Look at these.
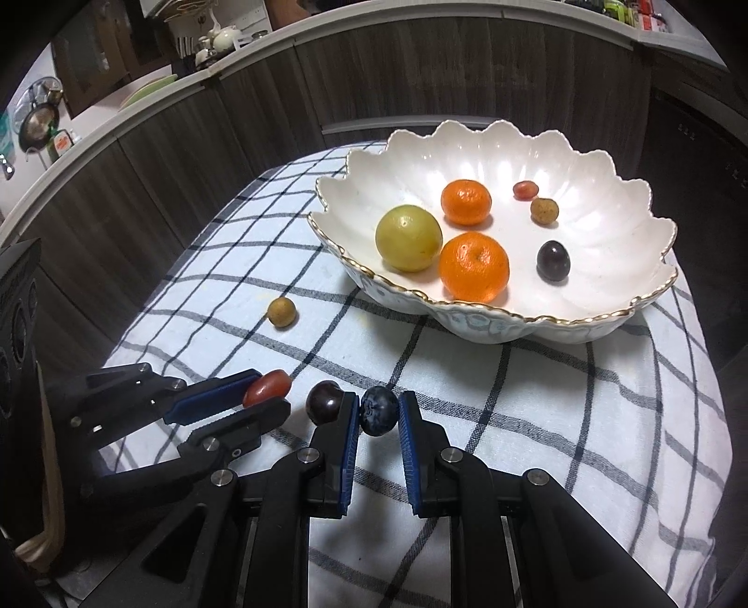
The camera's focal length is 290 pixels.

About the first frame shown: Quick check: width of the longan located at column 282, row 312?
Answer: 2.4 centimeters.
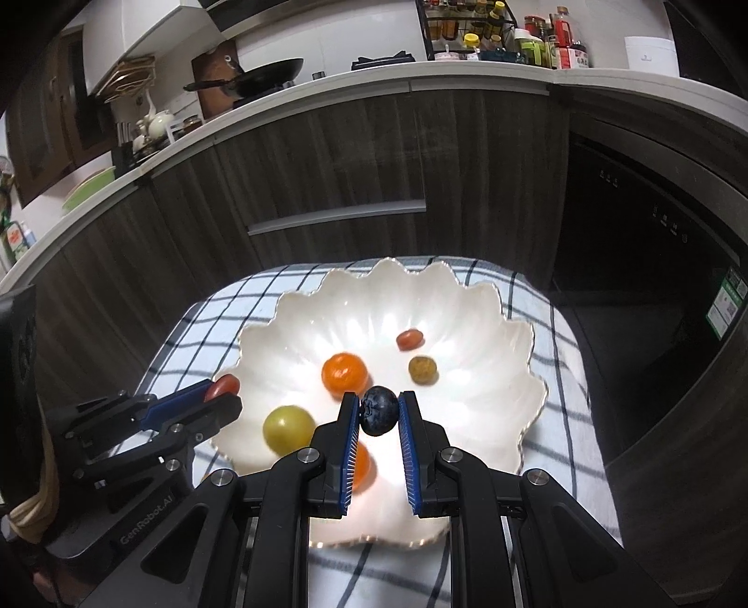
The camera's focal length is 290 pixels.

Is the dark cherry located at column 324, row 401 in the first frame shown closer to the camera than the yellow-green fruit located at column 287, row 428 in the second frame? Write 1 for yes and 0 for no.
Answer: 1
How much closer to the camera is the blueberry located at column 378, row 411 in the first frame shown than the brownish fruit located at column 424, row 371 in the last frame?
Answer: 14.6 centimeters.
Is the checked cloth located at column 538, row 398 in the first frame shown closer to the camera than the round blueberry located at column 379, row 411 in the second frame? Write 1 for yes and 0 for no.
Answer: 0
